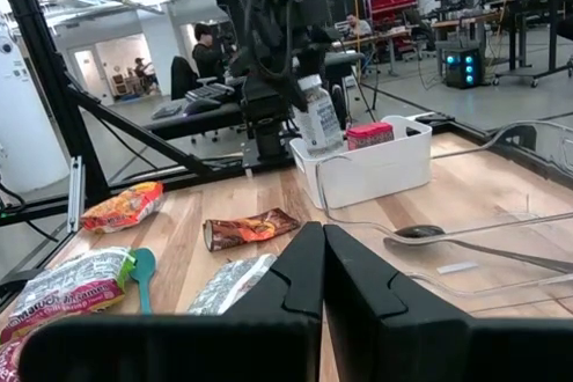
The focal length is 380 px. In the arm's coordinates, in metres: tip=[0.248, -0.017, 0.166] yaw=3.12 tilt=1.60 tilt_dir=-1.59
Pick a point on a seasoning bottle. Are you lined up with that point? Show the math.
Seasoning bottle: pixel (317, 122)
Spot straight below the gripper: below the image
Offset right in the image ≈ 0.019 m
Offset up in the image ≈ 0.422 m
Image right, in the arm's axes = (cos(yaw), sin(yaw)) = (cos(3.12), sin(3.12)) = (-1.000, 0.022)
Image up, in the arm's axes = (-sin(yaw), cos(yaw)) = (-0.022, -1.000)
Move = offset right × image right + offset up × image up = 0.019 × (-1.000, 0.022) + 0.422 × (-0.022, -1.000) = (-0.028, -0.422) m
Target = tip + move = (0.248, -0.017) + (-0.028, -0.422) = (0.220, -0.439) m
Distance to move = √((-0.028)² + (-0.422)²) = 0.423 m
Lined up (within 0.02 m)? 0.423 ≥ 0.02, so no
